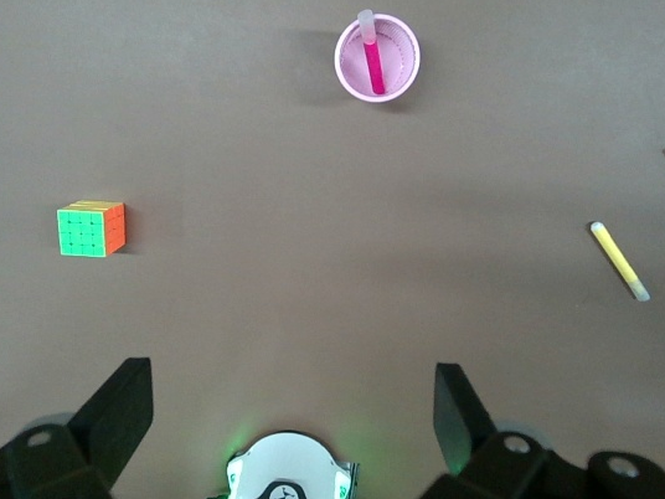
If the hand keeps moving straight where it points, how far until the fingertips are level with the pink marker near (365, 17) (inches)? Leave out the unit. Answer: 13.5
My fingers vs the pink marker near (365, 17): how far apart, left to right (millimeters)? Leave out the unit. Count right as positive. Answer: 52
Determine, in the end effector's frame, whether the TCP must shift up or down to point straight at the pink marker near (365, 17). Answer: up
